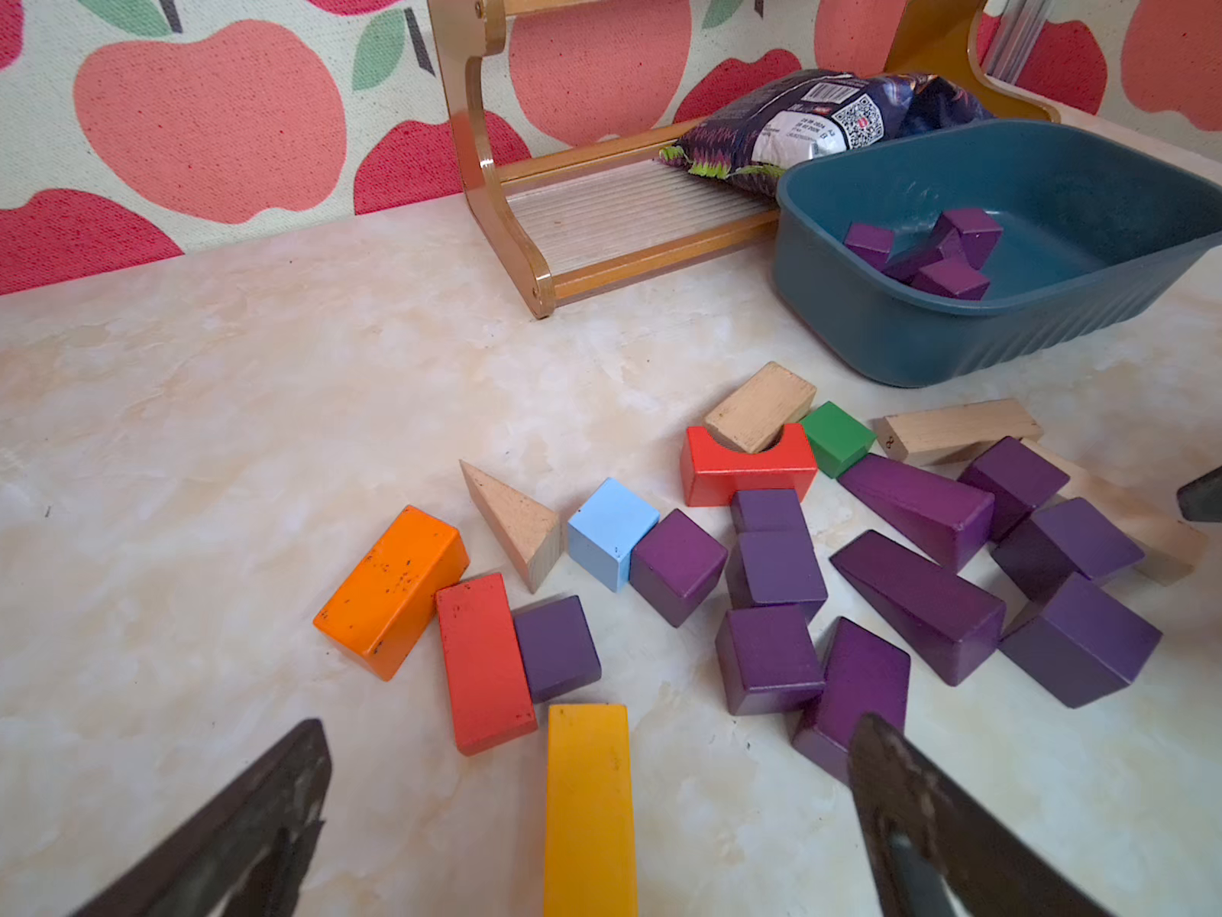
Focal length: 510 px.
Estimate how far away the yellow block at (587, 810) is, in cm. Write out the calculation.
True span ~ 2.8 cm
Opposite edges: (547, 810), (632, 810)
Span in the image = 632 - 547 = 85 px
Depth = focal length * true span / span in the image = 510 * 2.8 / 85 = 16.8 cm
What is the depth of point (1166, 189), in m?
0.305
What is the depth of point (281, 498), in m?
0.273
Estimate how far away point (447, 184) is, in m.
0.507
